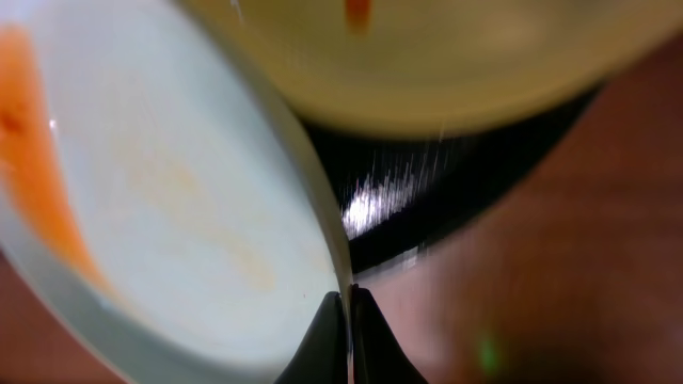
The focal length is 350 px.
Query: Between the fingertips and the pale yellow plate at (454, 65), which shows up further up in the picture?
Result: The pale yellow plate at (454, 65).
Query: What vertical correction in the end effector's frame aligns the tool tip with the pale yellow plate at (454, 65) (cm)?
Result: Up by 6.0 centimeters.
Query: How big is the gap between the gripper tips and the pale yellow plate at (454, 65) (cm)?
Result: 9.5 centimeters.
